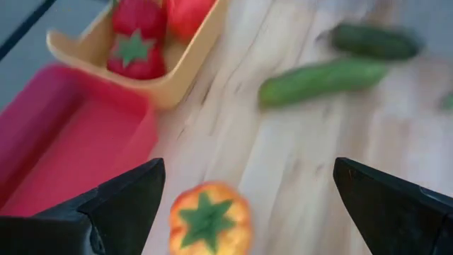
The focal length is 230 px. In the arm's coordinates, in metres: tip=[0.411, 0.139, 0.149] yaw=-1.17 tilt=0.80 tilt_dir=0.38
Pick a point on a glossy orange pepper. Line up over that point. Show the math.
Glossy orange pepper: pixel (207, 219)
Where the gripper would land: (238, 201)
Offset right in the picture ~ -0.026 m
Offset up in the picture ~ -0.014 m
Picture right, in the arm's axes = (cos(yaw), sin(yaw)) = (cos(-1.17), sin(-1.17)) = (0.390, -0.921)
Picture up, in the arm's axes = (-sin(yaw), cos(yaw)) = (0.921, 0.390)
Move = offset right * picture right + offset up * picture up = -0.026 * (0.390, -0.921) + (-0.014) * (0.921, 0.390) = (-0.023, 0.018) m
New position = tip + move = (0.411, 0.139) + (-0.023, 0.018) = (0.388, 0.157) m
Distance to move = sqrt((-0.023)**2 + 0.018**2) = 0.029 m
Already lined up (within 0.02 m)? 0.029 >= 0.02, so no
